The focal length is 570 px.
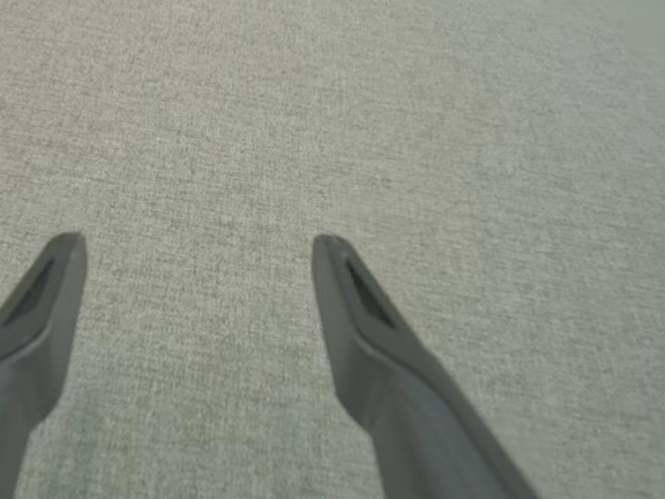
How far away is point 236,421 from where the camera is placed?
0.136 m

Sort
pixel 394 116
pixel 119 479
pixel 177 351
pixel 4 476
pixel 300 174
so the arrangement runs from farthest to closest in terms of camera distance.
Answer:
pixel 394 116, pixel 300 174, pixel 177 351, pixel 119 479, pixel 4 476

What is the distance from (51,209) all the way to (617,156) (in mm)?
214

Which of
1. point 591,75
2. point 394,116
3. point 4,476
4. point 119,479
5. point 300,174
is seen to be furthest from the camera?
point 591,75

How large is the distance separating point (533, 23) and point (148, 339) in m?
0.273

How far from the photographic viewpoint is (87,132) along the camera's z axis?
0.172m

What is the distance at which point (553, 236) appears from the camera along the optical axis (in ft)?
0.682

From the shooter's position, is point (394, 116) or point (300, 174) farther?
point (394, 116)

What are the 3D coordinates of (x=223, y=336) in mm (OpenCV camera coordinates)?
(-28, 23, 147)

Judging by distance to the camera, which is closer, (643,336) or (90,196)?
(90,196)

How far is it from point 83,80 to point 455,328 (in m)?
0.148

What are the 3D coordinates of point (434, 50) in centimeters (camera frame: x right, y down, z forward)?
(4.5, -9.0, 26.7)

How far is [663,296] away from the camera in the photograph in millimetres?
207

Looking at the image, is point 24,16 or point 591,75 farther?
point 591,75

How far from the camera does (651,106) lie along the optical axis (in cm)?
28.7

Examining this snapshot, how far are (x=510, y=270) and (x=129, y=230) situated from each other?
4.63 inches

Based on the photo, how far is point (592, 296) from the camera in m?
0.197

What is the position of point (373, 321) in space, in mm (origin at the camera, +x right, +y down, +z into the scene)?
(6, 11, 88)

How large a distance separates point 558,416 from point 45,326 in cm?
13.9

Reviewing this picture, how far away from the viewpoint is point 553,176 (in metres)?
0.229

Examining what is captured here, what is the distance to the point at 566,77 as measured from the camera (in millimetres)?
283

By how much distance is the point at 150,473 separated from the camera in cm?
12.3

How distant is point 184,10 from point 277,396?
17.5cm
